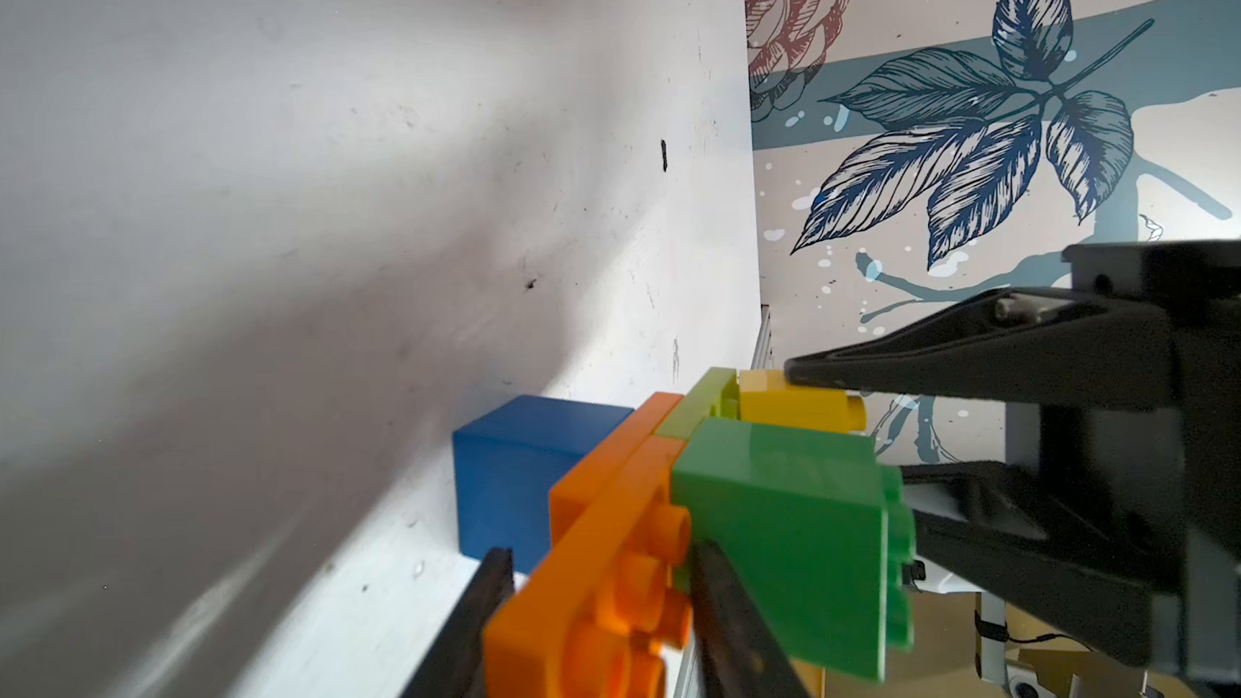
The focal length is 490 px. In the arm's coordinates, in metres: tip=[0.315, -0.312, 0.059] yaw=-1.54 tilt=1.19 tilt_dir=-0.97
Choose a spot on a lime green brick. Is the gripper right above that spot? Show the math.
Lime green brick: pixel (713, 399)
Going straight down, the gripper lands at: (598, 564)
Gap right in the picture ≈ 0.048 m
Gap up in the picture ≈ 0.024 m
Picture right, in the arm's axes = (cos(yaw), sin(yaw)) = (cos(-1.54), sin(-1.54)) = (0.031, -1.000)
Picture up, in the arm's axes = (-sin(yaw), cos(yaw)) = (1.000, 0.031)
Move = gap right * picture right + gap up * picture up = 0.048 * (0.031, -1.000) + 0.024 * (1.000, 0.031) = (0.025, -0.047) m
Target = tip + move = (0.315, -0.312) + (0.025, -0.047) = (0.340, -0.359) m
Length of the move = sqrt(0.025^2 + (-0.047)^2) = 0.053 m
Lined up (within 0.02 m)? 0.053 >= 0.02, so no
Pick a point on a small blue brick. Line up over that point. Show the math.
Small blue brick: pixel (516, 450)
Going straight down, the gripper lands at: (598, 564)
Gap right in the picture ≈ 0.012 m (measured parallel to the ground, though from here the point appears left of the landing spot)
Gap up in the picture ≈ 0.015 m
Picture right, in the arm's axes = (cos(yaw), sin(yaw)) = (cos(-1.54), sin(-1.54)) = (0.031, -1.000)
Picture up, in the arm's axes = (-sin(yaw), cos(yaw)) = (1.000, 0.031)
Move = gap right * picture right + gap up * picture up = 0.012 * (0.031, -1.000) + 0.015 * (1.000, 0.031) = (0.015, -0.012) m
Target = tip + move = (0.315, -0.312) + (0.015, -0.012) = (0.330, -0.324) m
Length of the move = sqrt(0.015^2 + (-0.012)^2) = 0.019 m
Lined up already (within 0.02 m)? 0.019 < 0.02, so yes
